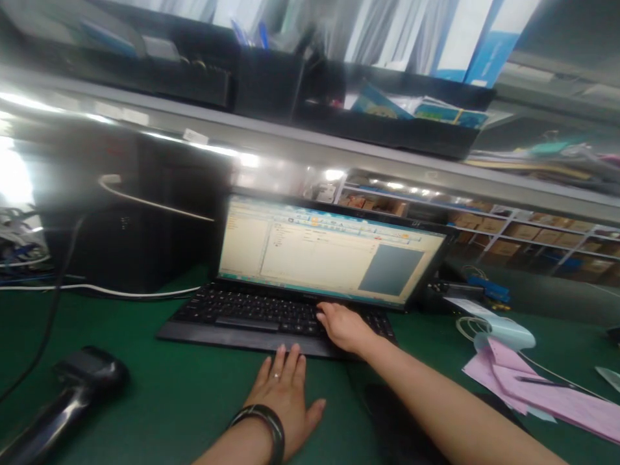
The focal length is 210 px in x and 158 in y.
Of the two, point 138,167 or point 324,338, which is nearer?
point 138,167

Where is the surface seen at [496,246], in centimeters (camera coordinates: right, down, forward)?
(502.8, 48.5, 531.5)

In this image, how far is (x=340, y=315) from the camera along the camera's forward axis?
1.235 feet

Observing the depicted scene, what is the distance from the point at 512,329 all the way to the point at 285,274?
0.504 meters

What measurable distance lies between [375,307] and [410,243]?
24.4 centimetres

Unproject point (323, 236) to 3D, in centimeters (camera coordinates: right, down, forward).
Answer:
(2.6, 1.1, 39.5)

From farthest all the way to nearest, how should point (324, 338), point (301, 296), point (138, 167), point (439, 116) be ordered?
point (301, 296), point (324, 338), point (138, 167), point (439, 116)

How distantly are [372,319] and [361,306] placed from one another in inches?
1.69

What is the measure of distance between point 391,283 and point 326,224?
1.216ft

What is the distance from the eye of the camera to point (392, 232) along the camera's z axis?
1.258ft

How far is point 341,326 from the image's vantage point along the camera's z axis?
0.353 metres

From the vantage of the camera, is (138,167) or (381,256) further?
(381,256)

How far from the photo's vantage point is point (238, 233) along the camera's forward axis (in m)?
0.403

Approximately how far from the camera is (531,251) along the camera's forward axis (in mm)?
7386

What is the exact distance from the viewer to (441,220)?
0.884 meters

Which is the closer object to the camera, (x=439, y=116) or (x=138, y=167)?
(x=439, y=116)

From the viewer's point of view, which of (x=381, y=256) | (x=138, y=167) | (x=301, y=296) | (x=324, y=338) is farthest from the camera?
(x=381, y=256)

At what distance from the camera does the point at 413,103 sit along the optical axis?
27.9cm

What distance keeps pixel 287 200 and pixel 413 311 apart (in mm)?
534

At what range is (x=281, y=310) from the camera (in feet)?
1.417

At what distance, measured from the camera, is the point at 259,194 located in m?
0.372

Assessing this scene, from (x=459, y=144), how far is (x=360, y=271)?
322 millimetres

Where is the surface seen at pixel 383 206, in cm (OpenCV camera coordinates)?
(183.6, -85.2, 507.7)
